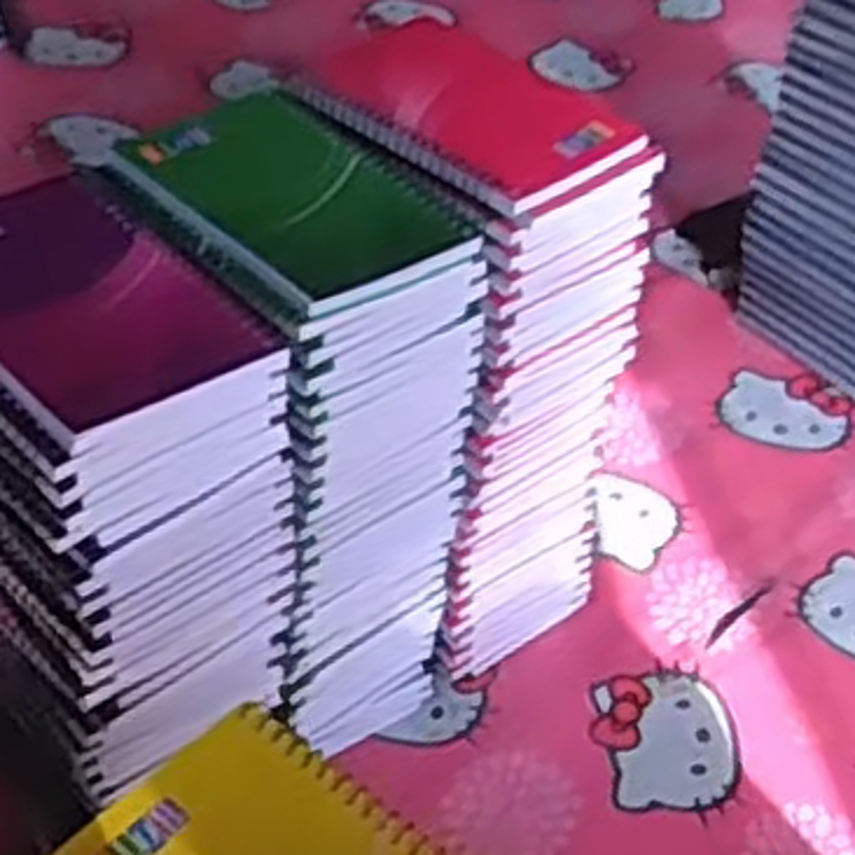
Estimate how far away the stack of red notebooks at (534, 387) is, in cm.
72.3
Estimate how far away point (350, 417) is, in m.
0.61
